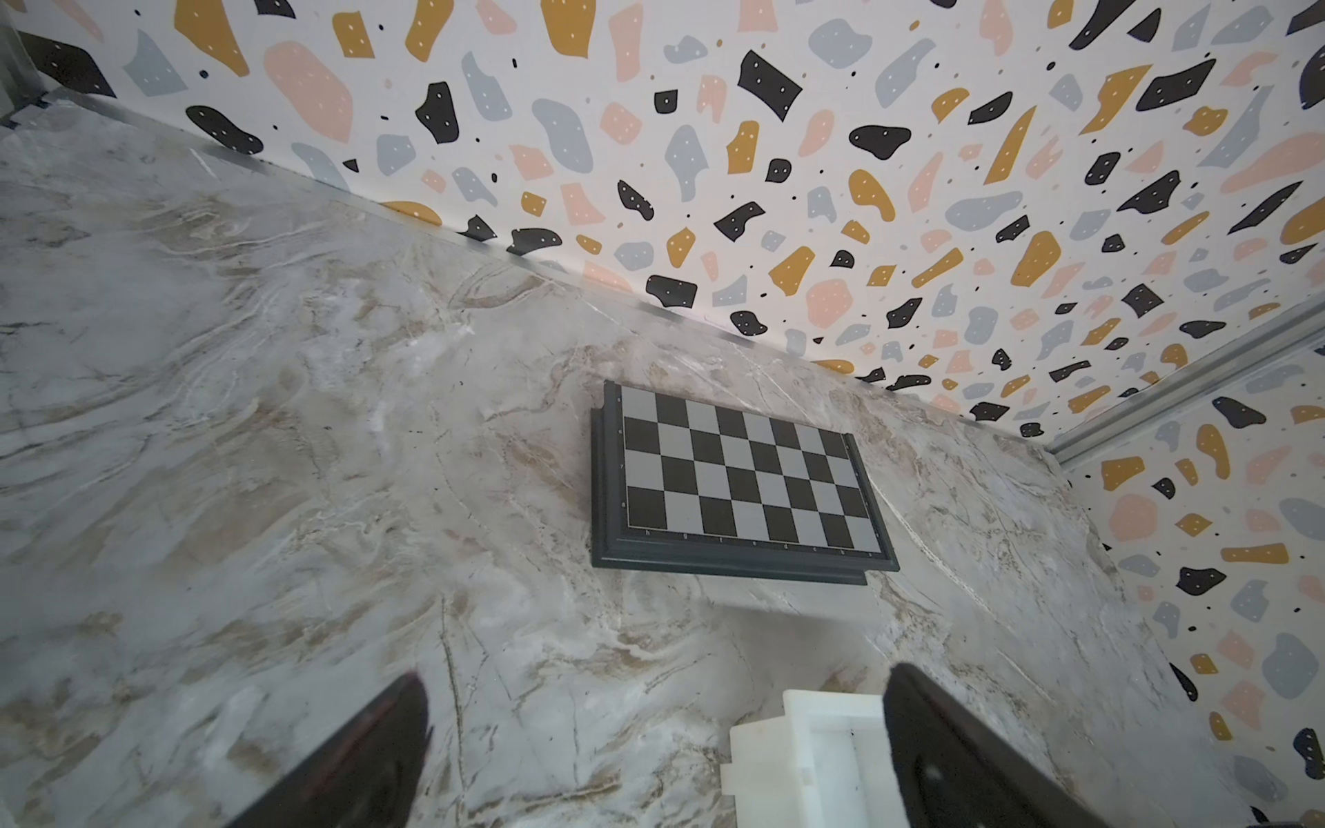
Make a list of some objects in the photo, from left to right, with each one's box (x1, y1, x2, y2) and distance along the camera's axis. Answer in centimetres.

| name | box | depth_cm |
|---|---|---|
| black and white checkerboard | [596, 383, 897, 582] | 35.3 |
| white plastic bin | [720, 690, 909, 828] | 30.9 |

